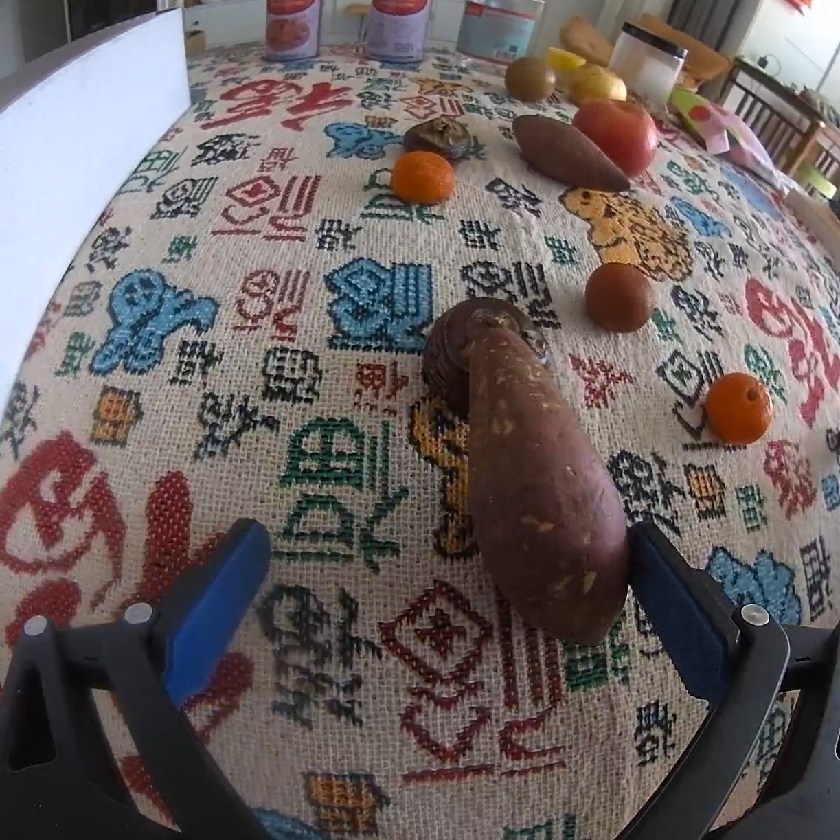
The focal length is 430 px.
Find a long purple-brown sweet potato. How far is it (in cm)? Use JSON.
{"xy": [536, 483], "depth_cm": 9.1}
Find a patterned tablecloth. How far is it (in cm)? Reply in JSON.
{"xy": [325, 236], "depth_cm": 18.1}
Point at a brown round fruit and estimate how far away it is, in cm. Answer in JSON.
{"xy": [619, 295], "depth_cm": 16.2}
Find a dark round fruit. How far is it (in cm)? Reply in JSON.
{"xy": [448, 353], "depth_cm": 13.3}
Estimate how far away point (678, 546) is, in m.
0.132
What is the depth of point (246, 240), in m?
0.172
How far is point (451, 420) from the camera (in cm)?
14.4
